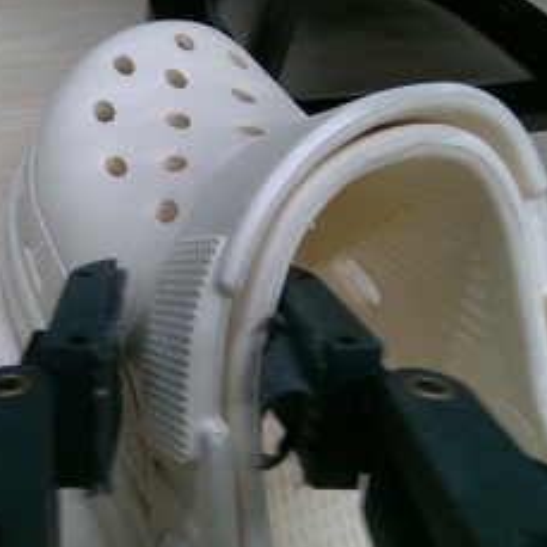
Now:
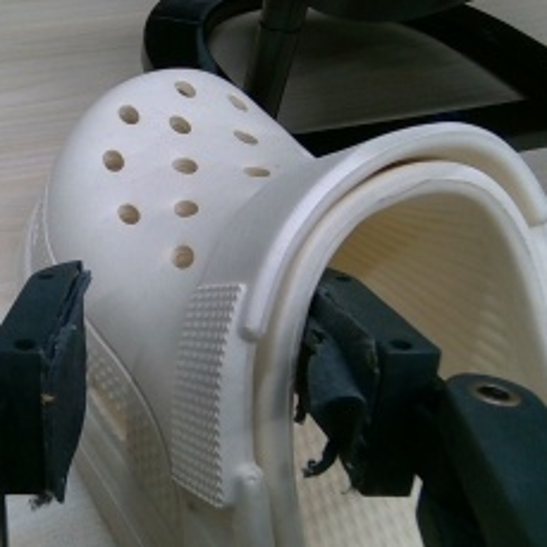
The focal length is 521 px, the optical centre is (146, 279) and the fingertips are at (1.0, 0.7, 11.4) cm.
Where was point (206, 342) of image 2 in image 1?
[181, 296]
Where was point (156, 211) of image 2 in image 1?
[144, 164]
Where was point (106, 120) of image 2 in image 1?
[100, 69]
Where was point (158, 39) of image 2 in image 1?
out of view
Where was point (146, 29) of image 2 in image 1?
out of view
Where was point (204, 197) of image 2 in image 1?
[194, 152]
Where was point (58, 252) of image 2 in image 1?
[42, 203]
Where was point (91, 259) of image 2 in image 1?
[75, 210]
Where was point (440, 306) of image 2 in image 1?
[426, 280]
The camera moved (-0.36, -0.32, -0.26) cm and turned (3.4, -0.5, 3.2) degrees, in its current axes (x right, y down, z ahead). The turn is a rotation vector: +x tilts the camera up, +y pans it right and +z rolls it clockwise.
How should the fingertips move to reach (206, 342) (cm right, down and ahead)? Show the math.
In image 1: (181, 296)
Lens distortion: small
Corrected for the turn = (181, 296) rotated by (-3.4, 0.5, -3.2) degrees = (187, 325)
Shift in x = 187 - 206 = -19 px
Pixels from centre = 187 - 146 = 41 px
Depth = (focal length × move right - pixels from centre × move ahead) / shift = (521 × (-0.36) - 41 × (-0.26)) / (-19) = (-187.56 - (-10.66)) / (-19) = -176.9 / (-19) = 9.3 cm
Right of the camera = (x - centre x) × depth / focal length = (206 - 146) × 9.3 / 521 = 1.1 cm
Down from the camera = (y - centre y) × depth / focal length = (342 - 279) × 9.3 / 521 = 1.1 cm
From the fingertips = (right, down, depth) - fingertips = (1.1, 1.1, 9.3) - (1.0, 0.7, 11.4) = (0.1, 0.4, -2.1) cm
If I closed now, would that point be between the fingertips? yes
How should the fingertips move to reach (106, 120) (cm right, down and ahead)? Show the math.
In image 1: (100, 69)
Lens distortion: small
Corrected for the turn = (100, 69) rotated by (-3.4, 0.5, -3.2) degrees = (95, 107)
Shift in y = 107 - 120 = -13 px
Pixels from centre = 107 - 279 = -172 px
Depth = (focal length × move down - pixels from centre × move ahead) / shift = (521 × (-0.32) - (-172) × (-0.26)) / (-13) = (-166.72 - 44.72) / (-13) = -211.44 / (-13) = 16.3 cm
Right of the camera = (x - centre x) × depth / focal length = (106 - 146) × 16.3 / 521 = -1.3 cm
Down from the camera = (y - centre y) × depth / focal length = (120 - 279) × 16.3 / 521 = -5.0 cm
From the fingertips = (right, down, depth) - fingertips = (-1.3, -5.0, 16.3) - (1.0, 0.7, 11.4) = (-2.3, -5.7, 4.9) cm
If I closed now, would that point be between the fingertips? no
